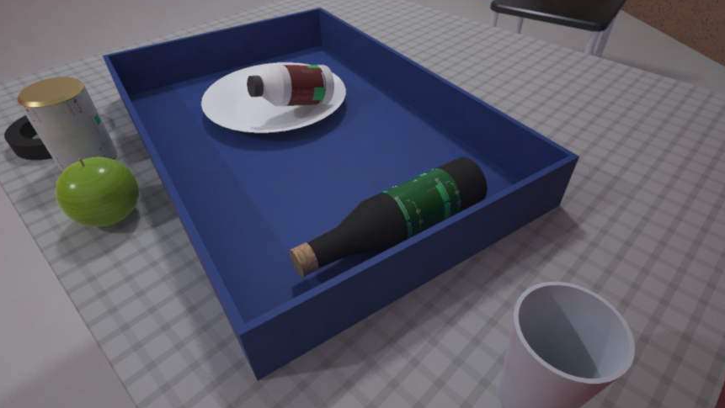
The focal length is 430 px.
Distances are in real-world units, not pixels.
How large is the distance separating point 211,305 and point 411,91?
0.45 meters

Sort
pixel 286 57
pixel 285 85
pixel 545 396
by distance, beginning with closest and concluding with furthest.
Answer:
pixel 545 396, pixel 285 85, pixel 286 57

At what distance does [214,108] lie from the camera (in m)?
0.68

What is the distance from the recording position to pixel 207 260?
0.37 meters

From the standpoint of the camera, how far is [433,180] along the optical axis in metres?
0.47

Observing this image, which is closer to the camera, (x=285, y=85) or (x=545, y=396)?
(x=545, y=396)

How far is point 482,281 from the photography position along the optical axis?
44.4cm

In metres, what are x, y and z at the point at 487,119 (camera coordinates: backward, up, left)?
(-0.566, 0.112, -0.167)

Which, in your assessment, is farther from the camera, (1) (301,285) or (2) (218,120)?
(2) (218,120)

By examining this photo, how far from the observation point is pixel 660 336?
0.40 m

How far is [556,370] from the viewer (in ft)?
0.86

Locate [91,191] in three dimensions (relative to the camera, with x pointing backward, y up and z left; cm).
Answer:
(-46.3, 1.4, 29.1)

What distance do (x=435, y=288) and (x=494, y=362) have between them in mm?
92

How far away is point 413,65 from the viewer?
657mm

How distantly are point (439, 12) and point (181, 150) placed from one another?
2.379ft

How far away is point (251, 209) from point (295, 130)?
179 mm

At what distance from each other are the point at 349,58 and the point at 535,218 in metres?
0.48

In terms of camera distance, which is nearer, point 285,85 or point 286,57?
point 285,85

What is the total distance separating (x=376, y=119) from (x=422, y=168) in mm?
139

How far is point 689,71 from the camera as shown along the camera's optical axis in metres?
2.22

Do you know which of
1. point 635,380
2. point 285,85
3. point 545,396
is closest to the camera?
point 545,396

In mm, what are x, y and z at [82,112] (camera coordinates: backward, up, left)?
(-544, 116, 354)

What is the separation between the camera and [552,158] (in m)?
0.50
